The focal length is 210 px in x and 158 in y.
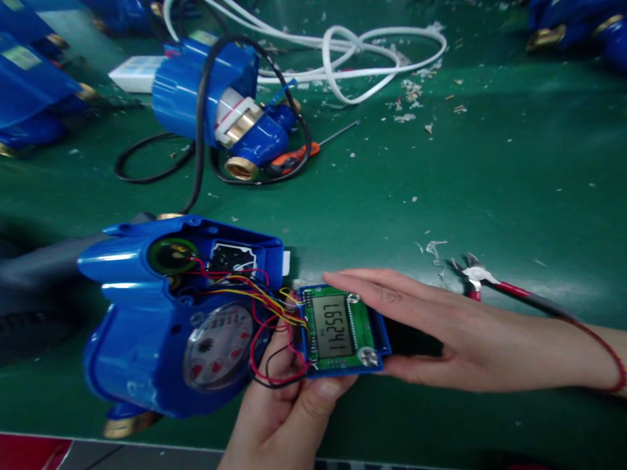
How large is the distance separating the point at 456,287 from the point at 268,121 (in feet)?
0.96

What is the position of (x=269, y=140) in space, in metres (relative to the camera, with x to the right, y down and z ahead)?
(-0.047, -0.139, 0.238)

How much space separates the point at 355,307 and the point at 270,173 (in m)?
0.22

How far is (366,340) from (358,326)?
0.039 ft

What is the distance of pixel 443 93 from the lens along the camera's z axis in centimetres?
32.1

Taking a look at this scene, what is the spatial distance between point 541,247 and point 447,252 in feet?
0.31

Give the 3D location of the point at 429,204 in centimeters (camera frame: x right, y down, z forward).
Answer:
(13.3, -4.6, 22.7)

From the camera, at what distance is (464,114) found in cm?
29.1

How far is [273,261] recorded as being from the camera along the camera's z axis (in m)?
0.19

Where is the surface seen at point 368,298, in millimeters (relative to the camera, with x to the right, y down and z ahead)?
(33, 50, 119)

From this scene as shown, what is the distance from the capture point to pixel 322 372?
0.12 meters

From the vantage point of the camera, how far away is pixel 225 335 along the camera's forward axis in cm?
14.3

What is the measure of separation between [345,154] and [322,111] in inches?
5.17

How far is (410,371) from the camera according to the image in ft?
0.39

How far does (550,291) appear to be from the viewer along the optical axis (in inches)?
6.64

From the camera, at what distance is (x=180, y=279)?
0.442 feet

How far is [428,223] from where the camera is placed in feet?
0.71
